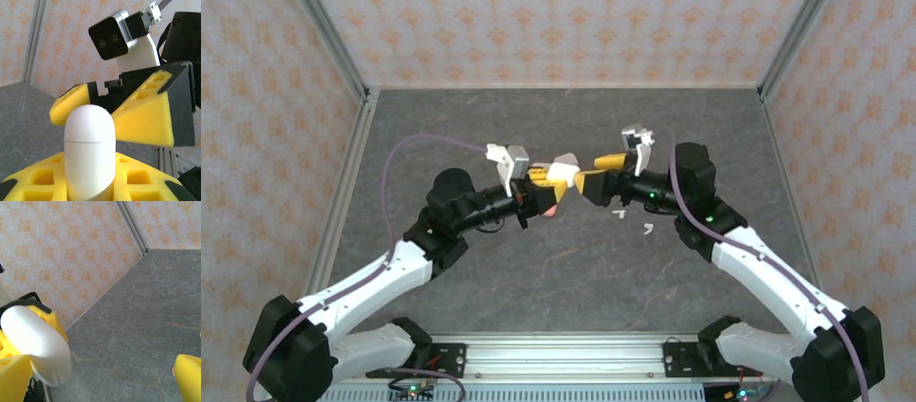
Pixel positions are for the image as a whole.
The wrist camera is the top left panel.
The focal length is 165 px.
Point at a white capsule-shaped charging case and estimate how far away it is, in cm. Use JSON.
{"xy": [90, 146], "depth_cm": 5.8}
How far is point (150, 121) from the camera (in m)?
0.098
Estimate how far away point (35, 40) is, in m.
0.774
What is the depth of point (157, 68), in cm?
14.1
